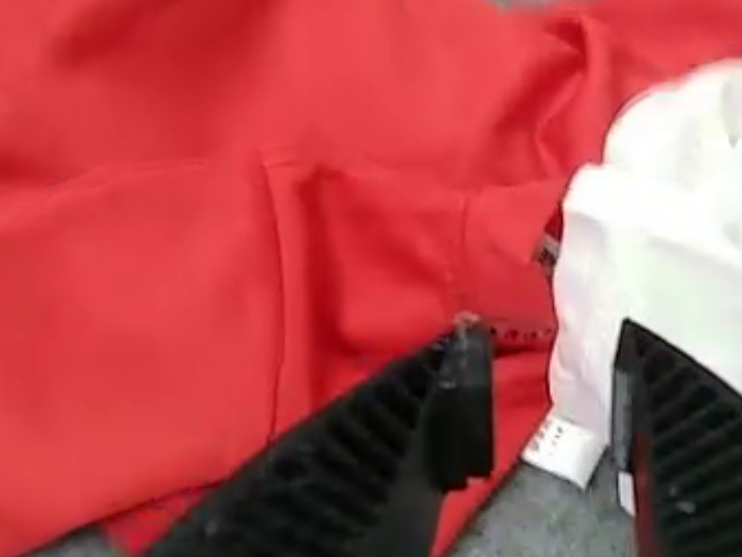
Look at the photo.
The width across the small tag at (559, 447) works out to 1.6 cm.
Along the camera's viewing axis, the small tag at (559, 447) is 24.1 cm out.
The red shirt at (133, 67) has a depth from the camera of 24.8 cm.
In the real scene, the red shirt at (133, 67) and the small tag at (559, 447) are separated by 13.9 cm, point to point.
